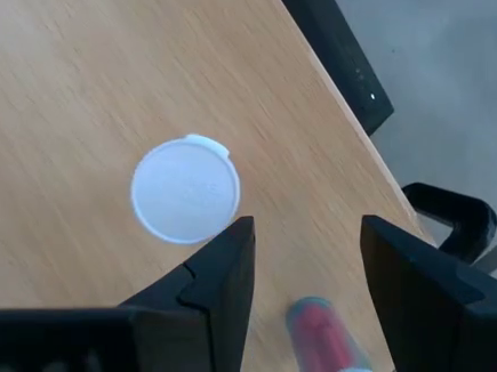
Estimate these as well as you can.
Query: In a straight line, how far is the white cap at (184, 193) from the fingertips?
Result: I estimate 1.6 inches.
